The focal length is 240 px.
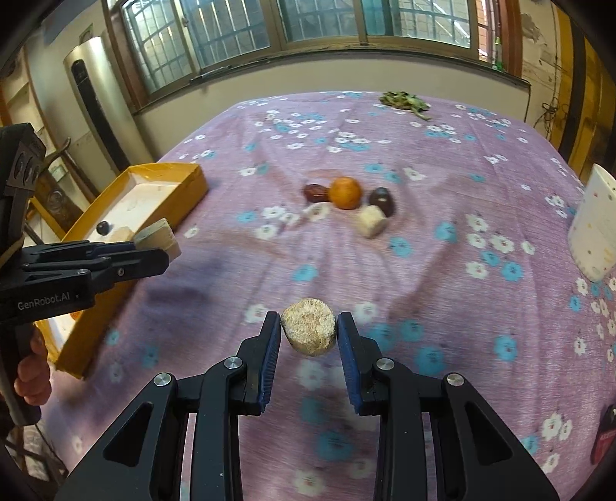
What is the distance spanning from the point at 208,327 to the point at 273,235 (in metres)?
0.10

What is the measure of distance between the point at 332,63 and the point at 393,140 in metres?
0.99

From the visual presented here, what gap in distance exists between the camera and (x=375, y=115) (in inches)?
14.89

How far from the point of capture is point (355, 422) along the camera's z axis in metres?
0.11

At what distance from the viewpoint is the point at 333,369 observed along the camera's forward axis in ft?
0.45

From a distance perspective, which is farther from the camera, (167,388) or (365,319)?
(365,319)

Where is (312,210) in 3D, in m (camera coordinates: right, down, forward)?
(0.006, -0.045, 0.228)

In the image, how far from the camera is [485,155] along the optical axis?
25.9cm

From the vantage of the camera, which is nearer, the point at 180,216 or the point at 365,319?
the point at 365,319

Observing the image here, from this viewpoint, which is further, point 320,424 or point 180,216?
point 180,216

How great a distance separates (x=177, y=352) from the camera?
0.16 meters

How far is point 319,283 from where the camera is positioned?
17.8cm

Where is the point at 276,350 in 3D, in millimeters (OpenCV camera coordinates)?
(-13, 41, 98)

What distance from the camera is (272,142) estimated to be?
0.36 meters

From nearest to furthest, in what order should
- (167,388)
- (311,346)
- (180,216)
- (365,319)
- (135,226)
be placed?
(167,388) < (311,346) < (365,319) < (180,216) < (135,226)

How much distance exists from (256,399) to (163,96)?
77.61 inches

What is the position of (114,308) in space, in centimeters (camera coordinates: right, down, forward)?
(-20.9, 5.7, 19.2)

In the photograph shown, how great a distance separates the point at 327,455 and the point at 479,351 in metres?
0.12

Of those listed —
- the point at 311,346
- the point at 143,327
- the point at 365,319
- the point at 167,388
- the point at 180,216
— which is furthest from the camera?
the point at 180,216

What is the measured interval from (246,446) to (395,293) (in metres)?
0.15

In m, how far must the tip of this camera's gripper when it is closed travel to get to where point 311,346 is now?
0.02

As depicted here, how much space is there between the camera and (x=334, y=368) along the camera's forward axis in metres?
0.14

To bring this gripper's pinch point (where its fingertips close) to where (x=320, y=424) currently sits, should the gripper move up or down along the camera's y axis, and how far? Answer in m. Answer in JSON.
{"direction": "down", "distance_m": 0.063}

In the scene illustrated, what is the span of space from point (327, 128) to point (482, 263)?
322mm

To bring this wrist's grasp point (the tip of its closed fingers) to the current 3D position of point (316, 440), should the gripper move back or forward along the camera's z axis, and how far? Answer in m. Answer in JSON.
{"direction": "back", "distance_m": 0.020}

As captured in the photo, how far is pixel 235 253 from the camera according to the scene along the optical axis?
21.5 cm

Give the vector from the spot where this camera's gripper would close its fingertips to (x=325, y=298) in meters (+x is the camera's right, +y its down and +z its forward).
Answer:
(0.013, -0.007, 0.040)
